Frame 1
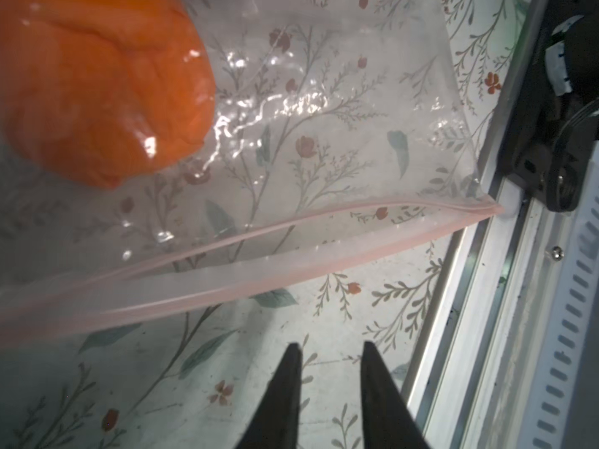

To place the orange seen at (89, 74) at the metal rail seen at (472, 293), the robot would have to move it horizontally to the right in the image.
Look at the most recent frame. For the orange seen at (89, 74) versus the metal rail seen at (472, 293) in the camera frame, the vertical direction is up.
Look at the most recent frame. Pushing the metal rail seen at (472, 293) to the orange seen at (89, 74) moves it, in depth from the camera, closer
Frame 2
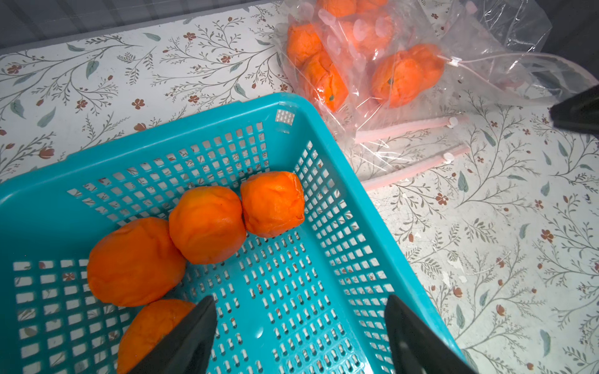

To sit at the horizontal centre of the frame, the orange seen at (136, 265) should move right.
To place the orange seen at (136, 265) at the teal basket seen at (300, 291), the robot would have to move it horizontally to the right in the image.
